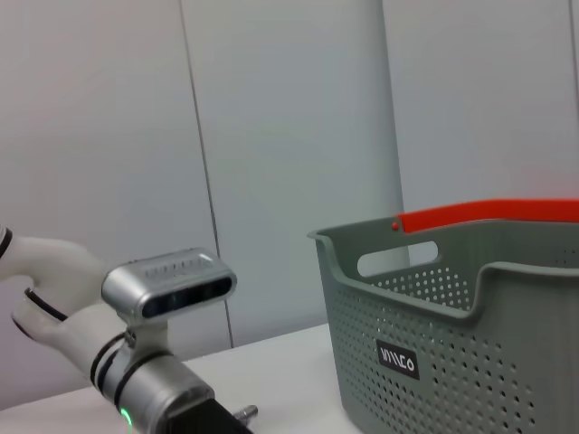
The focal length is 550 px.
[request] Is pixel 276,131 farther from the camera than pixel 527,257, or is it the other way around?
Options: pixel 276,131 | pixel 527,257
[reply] pixel 276,131
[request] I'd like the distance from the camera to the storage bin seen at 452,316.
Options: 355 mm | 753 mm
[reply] 355 mm
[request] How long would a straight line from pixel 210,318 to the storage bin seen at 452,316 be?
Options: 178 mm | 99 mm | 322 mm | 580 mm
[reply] 580 mm
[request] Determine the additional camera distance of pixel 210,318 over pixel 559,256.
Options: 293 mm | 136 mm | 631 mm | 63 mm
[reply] 293 mm
